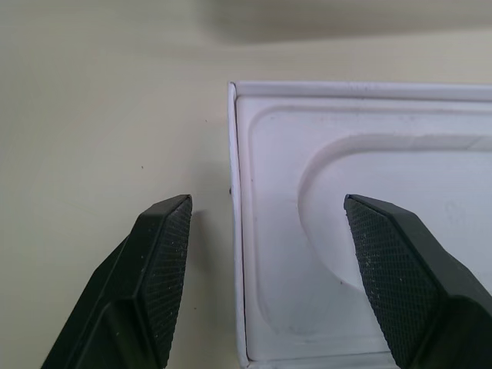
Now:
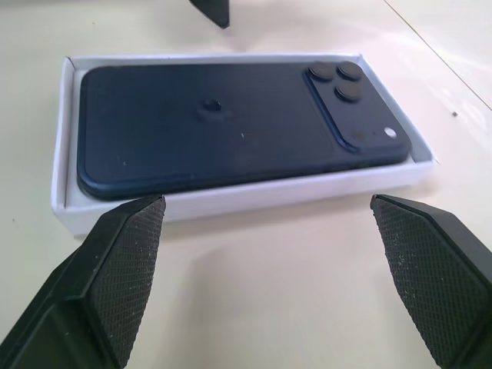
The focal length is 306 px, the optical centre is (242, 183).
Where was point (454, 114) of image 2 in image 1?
out of view
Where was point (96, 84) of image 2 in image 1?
moved
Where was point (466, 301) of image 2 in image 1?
on the gripper
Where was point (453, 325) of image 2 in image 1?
on the gripper
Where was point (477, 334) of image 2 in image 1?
on the gripper
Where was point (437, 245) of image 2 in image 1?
on the gripper
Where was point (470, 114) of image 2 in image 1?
out of view
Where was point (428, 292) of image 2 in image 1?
on the gripper
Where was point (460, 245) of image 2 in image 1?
on the gripper
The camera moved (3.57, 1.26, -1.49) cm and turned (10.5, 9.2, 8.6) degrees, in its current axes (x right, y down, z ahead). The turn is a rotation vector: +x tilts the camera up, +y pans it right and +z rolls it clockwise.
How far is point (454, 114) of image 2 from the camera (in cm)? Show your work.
Same point in image 1: out of view, so can't triangulate
Estimated depth ≈ 22.0 cm
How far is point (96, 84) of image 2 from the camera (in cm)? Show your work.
Same point in image 1: it moved, so can't triangulate
Estimated depth ≈ 14.5 cm
